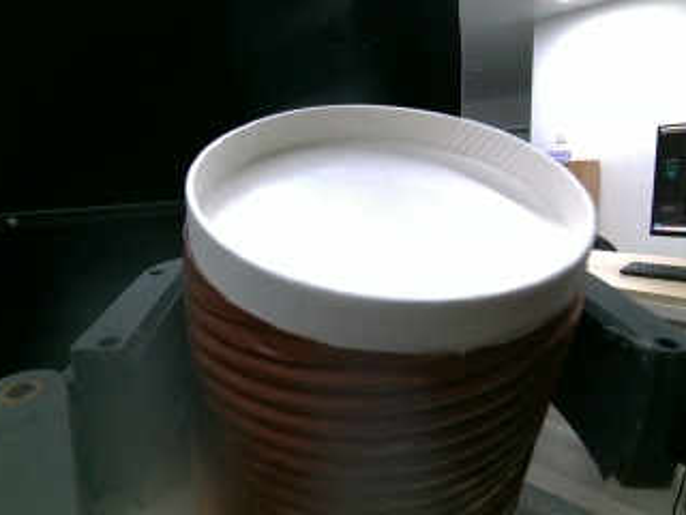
the spot at pixel (228, 344) depth estimate (cm) ... 6.4
the lifted cup at (380, 322) depth (cm) ... 5.7
the spot at pixel (350, 243) camera distance (cm) ... 7.1
